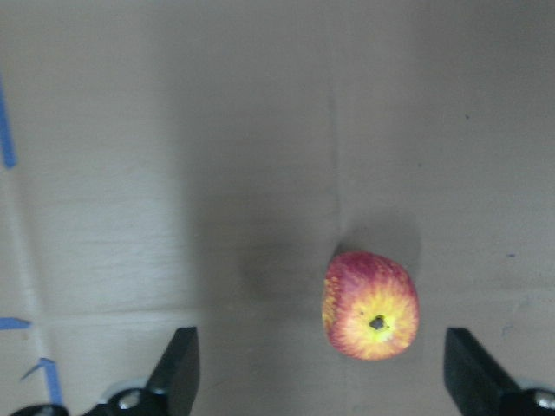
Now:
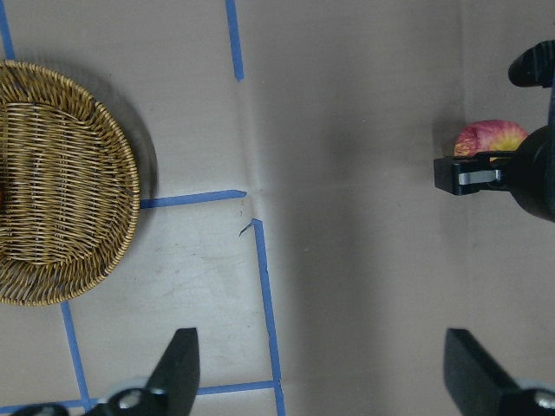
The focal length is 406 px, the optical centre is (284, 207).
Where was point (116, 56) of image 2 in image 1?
out of view
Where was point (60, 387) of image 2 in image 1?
out of view
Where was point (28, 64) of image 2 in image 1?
out of view
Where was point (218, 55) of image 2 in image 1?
out of view
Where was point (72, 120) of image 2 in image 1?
out of view
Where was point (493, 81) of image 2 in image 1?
[358, 181]
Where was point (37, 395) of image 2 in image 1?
out of view
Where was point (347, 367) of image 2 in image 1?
out of view
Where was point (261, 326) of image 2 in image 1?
out of view
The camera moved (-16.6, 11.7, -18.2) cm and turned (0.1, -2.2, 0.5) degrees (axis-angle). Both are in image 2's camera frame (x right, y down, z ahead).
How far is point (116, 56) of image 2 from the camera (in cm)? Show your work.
In image 1: out of view, so can't triangulate
Depth ~ 41.8 cm
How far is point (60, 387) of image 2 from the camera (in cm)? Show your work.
In image 1: out of view, so can't triangulate
Depth ~ 49.3 cm
